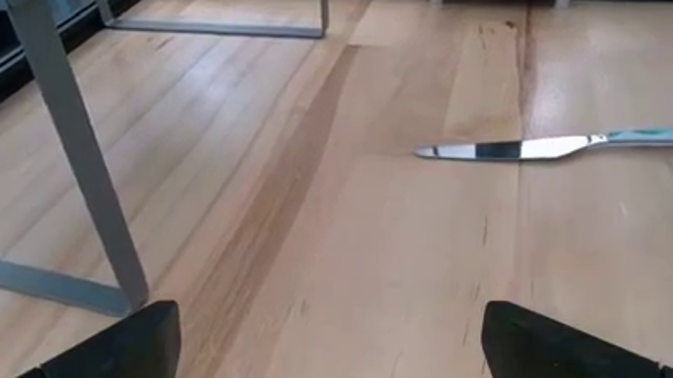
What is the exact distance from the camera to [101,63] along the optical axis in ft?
1.476

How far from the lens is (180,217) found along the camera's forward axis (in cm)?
28.7

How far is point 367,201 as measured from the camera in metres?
0.295

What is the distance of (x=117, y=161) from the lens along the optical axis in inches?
13.07

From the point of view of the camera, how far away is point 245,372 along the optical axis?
20.9 centimetres

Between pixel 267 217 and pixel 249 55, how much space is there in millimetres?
210

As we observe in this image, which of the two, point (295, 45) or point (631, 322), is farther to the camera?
point (295, 45)

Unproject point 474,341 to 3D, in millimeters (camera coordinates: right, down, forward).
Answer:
(57, 63, 221)

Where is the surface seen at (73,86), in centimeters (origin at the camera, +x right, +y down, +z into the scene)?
(-8.9, -3.5, 17.5)

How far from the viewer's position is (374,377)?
20.8 centimetres

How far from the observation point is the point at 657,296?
0.239 m

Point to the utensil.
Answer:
(580, 143)

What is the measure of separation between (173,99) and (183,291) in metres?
0.195

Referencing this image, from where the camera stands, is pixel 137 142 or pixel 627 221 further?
pixel 137 142

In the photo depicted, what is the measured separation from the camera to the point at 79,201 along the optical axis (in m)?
0.302

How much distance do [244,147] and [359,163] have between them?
7.5cm

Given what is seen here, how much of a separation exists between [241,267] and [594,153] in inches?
8.42

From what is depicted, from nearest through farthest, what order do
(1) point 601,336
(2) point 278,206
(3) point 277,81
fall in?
(1) point 601,336 < (2) point 278,206 < (3) point 277,81
